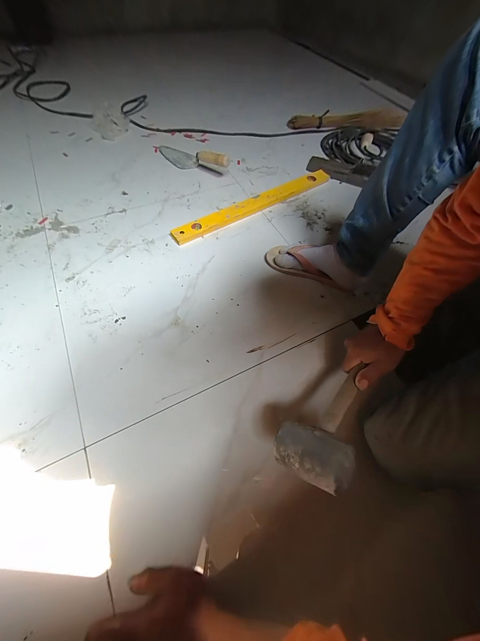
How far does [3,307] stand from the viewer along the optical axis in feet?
1.808

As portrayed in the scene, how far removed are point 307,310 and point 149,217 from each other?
54.3cm

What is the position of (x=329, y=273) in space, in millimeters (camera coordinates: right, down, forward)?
(227, -120, 611)

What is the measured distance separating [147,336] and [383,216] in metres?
0.528

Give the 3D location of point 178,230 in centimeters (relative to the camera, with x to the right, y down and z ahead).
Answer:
(-17.2, -25.2, 67.7)

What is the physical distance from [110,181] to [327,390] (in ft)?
3.001

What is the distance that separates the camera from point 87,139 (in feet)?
3.137

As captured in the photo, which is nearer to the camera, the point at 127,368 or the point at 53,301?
the point at 127,368

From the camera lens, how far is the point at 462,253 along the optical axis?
1.011ft

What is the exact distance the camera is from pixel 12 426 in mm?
428

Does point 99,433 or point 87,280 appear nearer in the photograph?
point 99,433

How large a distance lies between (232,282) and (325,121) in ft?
3.445

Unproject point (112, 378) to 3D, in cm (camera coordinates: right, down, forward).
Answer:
(-25.4, 11.5, 47.9)

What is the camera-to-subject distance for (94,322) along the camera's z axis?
54.0 centimetres

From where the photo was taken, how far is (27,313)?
21.43 inches

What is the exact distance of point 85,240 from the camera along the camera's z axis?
0.669 metres

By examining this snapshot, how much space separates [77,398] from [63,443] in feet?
0.251

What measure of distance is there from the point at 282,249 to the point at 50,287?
58.4 centimetres

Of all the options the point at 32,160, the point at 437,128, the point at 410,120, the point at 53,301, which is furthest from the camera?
the point at 32,160

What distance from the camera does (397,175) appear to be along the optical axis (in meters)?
0.419

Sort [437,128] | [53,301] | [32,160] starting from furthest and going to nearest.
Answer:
[32,160], [53,301], [437,128]

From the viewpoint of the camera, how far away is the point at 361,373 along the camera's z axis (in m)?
0.360

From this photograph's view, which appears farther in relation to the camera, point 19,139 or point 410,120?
point 19,139
